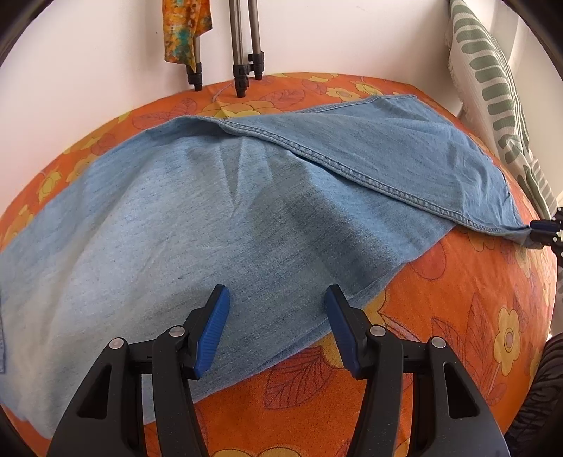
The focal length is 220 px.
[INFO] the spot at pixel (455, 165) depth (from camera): 19.6 cm
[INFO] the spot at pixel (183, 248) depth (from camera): 12.7 cm
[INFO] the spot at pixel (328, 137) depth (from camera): 18.1 cm
